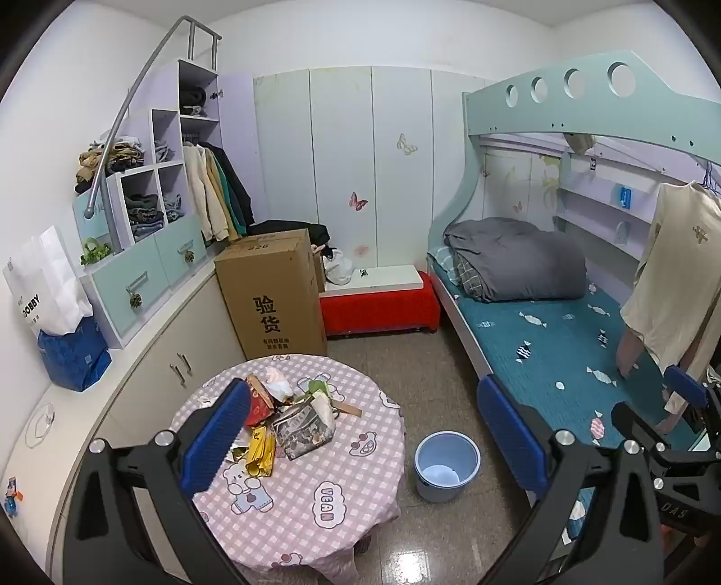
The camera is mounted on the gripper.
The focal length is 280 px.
Q1. I want the one farther from the camera, the spot at (515,299) or the spot at (307,419).
A1. The spot at (515,299)

Q2. the spot at (481,504) vs the spot at (358,118), which is further away
A2. The spot at (358,118)

Q3. The spot at (290,290) to the spot at (352,424), how far?
A3. ~2.9 feet

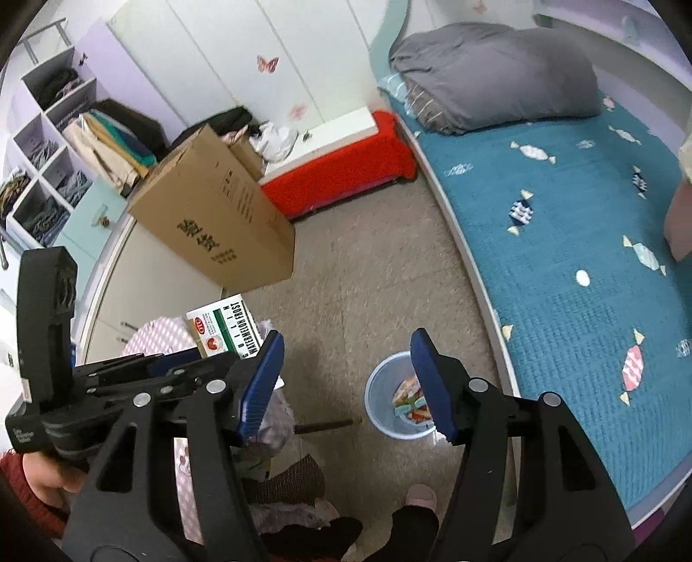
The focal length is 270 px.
Q4. I want the one farther from the camera, the spot at (445,273) or the spot at (209,115).
A4. The spot at (209,115)

Q5. the spot at (308,217) vs the spot at (316,75), which is further away
A5. The spot at (308,217)

Q6. The spot at (257,75) to the spot at (316,75), how far?
A6. ~1.1 feet

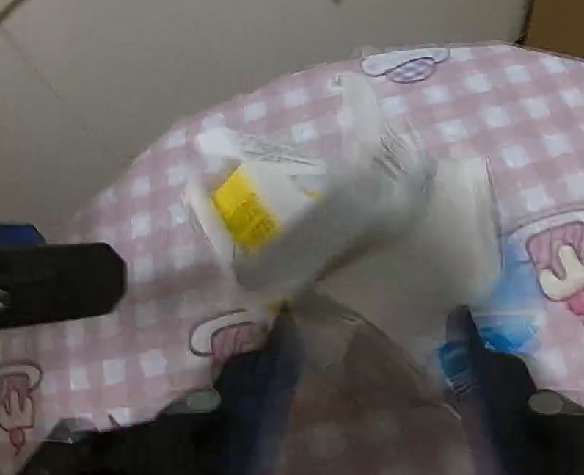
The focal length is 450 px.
Q7. I want the one farther from the camera, the spot at (524,421) or the spot at (578,249).
A7. The spot at (578,249)

Q8. the spot at (396,28) vs the spot at (333,81), which is further away
A8. The spot at (396,28)

Q9. The spot at (326,393) to the spot at (524,421), how far?
A9. ~0.4 feet

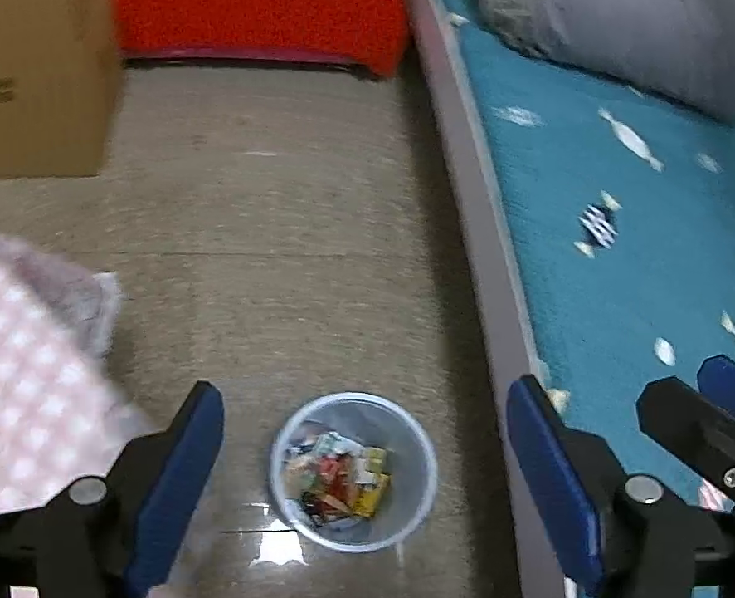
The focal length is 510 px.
Q10. I want the one farther from the camera, the spot at (157,542) or the spot at (263,542).
A10. The spot at (263,542)

Q11. the spot at (43,370) vs the spot at (101,110), which is further away
A11. The spot at (101,110)

Q12. The spot at (157,542) to the spot at (43,370), how far?
A12. ~0.9 feet

